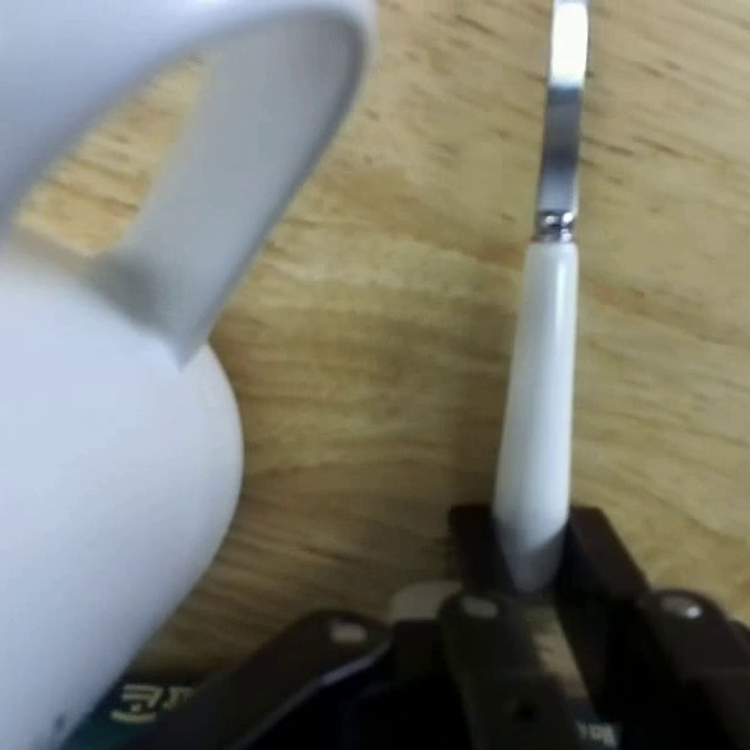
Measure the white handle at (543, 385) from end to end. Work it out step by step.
True span ≈ 5.9 cm
Opposite edges: (521, 591), (560, 241)
Span in the image = √((560 − 521)² + (591 − 241)²) = 352 px
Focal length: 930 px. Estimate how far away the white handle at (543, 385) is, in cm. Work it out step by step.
Distance = focal length × true span / span in the image = 930 × 5.9 / 352 = 15.6 cm
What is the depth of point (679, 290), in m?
0.159
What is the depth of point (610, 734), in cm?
13.9
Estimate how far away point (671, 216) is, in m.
0.156
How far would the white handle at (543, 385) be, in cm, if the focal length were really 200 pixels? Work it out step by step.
Distance = focal length × true span / span in the image = 200 × 5.9 / 352 = 3.4 cm
